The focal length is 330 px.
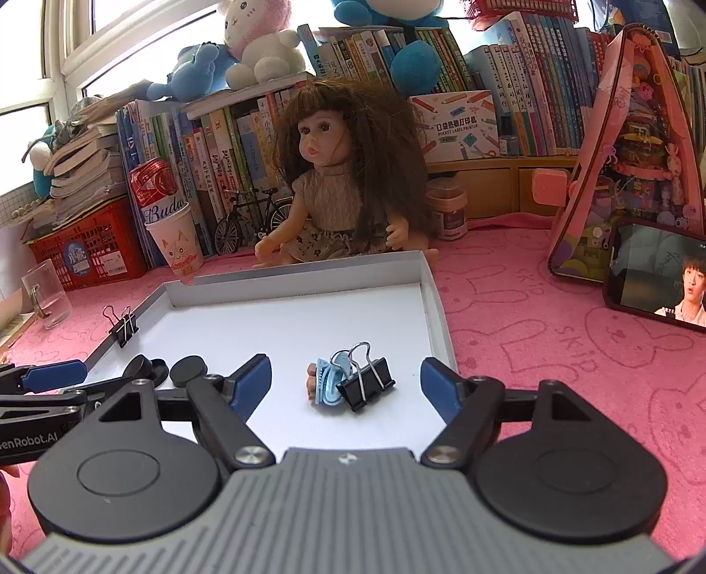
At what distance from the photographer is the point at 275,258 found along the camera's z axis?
15.02 inches

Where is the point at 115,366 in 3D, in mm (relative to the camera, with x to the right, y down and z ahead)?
(-228, 82, 253)

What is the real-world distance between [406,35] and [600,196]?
1.157 ft

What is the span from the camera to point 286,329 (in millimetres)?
287

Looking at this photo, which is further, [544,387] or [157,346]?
[157,346]

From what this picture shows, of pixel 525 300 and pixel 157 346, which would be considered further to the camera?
pixel 157 346

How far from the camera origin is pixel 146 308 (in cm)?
31.8

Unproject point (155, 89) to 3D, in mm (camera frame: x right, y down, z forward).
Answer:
(-338, -335, 429)

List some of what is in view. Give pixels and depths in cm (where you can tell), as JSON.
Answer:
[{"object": "phone", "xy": [658, 283]}, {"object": "white shallow tray", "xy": [435, 309], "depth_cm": 23.3}, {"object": "black disc", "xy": [189, 370]}, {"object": "blue hair clip", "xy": [327, 387], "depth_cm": 20.3}, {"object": "pink toy house", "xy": [640, 155]}, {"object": "black binder clip", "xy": [366, 382], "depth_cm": 19.7}]

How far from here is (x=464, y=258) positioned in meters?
0.356

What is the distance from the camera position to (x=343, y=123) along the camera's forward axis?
325 millimetres

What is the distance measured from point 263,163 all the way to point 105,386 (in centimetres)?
41.8

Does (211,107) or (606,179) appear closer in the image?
(606,179)

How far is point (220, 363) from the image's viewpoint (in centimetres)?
25.7

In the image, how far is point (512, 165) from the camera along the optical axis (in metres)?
0.396

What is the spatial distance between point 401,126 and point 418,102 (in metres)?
0.097

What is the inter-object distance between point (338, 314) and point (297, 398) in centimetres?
9.9

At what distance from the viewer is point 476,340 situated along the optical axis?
234mm
